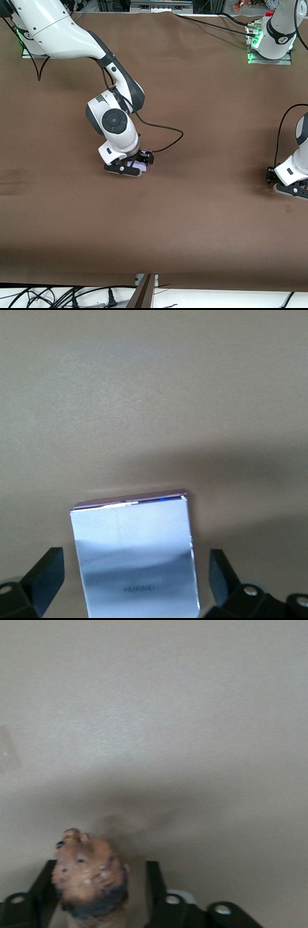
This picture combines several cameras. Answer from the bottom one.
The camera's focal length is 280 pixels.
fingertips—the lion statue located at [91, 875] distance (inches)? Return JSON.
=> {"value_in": 2.2}
